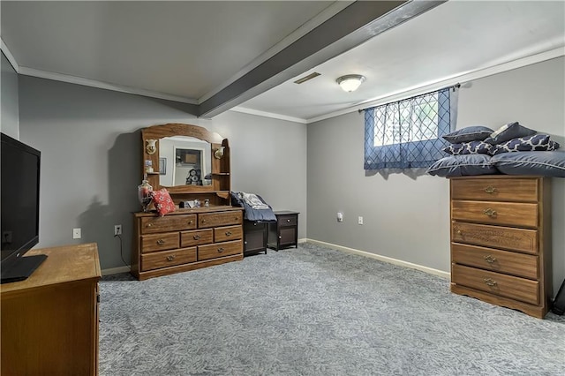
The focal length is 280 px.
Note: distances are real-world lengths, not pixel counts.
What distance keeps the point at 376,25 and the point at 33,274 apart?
2.26 meters

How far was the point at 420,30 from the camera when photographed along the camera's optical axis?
7.34 feet

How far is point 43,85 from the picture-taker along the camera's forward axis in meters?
3.07

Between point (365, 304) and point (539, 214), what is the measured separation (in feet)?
5.18

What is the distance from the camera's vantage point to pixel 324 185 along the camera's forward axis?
16.3ft

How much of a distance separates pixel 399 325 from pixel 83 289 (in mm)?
2079

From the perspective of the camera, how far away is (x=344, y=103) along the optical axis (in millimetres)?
4262

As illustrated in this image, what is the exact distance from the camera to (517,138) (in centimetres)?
248

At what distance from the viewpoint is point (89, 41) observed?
2.41 meters

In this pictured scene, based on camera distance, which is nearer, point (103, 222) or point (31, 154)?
point (31, 154)

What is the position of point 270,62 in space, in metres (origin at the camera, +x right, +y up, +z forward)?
(-0.11, 1.15, 2.59)

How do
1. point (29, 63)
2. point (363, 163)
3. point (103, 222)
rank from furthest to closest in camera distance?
point (363, 163) → point (103, 222) → point (29, 63)

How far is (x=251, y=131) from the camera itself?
468cm

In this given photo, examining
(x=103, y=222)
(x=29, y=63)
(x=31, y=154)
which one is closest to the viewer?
(x=31, y=154)

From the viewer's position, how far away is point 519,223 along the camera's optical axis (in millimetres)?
2361

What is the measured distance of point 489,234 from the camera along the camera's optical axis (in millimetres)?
2533

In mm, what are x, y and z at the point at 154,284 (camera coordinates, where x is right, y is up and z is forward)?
(-1365, -1035, 3023)

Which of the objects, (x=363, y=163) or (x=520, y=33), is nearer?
(x=520, y=33)

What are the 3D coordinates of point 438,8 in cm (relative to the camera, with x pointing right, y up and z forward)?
(108, 125, 196)

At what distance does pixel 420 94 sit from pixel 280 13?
2.28 m

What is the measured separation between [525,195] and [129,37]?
353cm

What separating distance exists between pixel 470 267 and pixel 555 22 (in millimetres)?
2093

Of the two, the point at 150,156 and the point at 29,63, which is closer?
the point at 29,63
